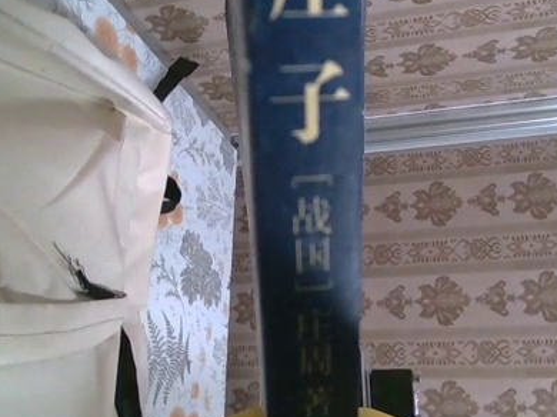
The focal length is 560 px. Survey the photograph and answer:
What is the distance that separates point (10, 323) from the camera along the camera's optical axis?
32.5 centimetres

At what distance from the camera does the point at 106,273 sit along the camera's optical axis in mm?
417

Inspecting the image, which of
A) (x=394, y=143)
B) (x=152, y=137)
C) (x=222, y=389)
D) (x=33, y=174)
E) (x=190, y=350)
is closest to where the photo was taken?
(x=33, y=174)

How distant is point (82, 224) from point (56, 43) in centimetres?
11.5

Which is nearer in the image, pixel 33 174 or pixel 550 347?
pixel 33 174

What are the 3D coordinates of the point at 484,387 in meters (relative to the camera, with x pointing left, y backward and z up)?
(-0.265, -0.692, -0.230)

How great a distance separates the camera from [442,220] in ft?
2.575

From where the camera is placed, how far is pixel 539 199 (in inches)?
29.57

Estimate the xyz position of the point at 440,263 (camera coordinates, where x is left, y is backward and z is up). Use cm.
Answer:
(-22.6, -76.5, -7.7)

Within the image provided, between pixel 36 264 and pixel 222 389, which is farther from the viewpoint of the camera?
pixel 222 389

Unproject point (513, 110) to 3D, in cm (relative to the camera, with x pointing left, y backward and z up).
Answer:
(-33.3, -77.9, 13.8)

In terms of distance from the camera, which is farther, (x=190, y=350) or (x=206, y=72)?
(x=206, y=72)

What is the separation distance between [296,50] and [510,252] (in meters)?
0.767

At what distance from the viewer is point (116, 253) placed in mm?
426

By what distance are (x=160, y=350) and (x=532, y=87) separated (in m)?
0.584

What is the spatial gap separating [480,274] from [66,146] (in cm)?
57.3

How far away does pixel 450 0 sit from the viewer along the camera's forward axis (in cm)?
59.5

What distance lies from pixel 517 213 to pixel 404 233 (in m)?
0.157

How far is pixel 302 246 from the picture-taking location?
0.048 metres

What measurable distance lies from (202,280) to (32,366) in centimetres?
34.9

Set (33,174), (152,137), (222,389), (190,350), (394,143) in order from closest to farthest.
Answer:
(33,174), (152,137), (190,350), (222,389), (394,143)

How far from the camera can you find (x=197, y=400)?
2.180 ft

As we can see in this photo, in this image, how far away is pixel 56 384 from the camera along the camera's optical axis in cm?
38.0
